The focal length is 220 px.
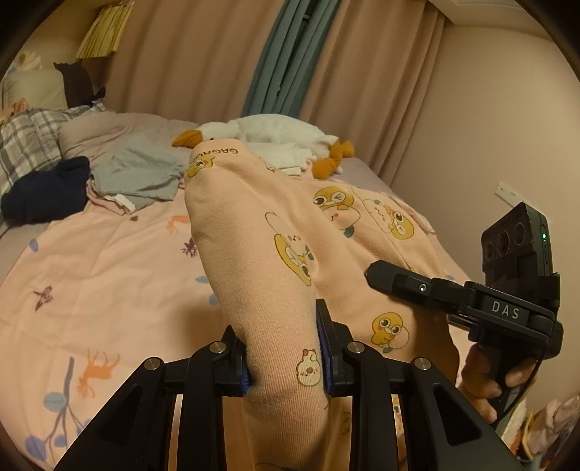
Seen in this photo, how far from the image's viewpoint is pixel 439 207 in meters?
1.25

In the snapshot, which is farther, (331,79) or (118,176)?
(331,79)

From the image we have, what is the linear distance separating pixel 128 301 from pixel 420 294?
35.8cm

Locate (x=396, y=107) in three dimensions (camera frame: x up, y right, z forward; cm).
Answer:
(106.6, 80.8, 129.6)

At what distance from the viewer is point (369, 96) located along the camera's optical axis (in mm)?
1211

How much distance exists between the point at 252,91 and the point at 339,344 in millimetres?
1461

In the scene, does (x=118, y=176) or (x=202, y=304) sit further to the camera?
(x=118, y=176)

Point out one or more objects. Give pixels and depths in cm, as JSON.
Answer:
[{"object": "pink bedspread", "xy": [108, 260], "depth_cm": 30.5}, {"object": "small peach garment", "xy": [253, 231], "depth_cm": 9.4}]

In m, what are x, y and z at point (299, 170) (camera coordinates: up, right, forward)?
(0.222, 0.030, 0.611)

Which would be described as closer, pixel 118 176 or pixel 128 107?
pixel 118 176

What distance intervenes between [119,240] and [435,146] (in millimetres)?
1796

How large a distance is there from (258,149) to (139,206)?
40.1 centimetres

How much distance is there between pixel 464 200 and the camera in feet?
3.39

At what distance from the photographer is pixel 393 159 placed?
1.55m

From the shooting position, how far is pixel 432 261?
0.475ft

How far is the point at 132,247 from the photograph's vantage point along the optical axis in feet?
1.15

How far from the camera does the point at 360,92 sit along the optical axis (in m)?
1.19

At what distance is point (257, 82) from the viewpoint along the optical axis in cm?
107.0
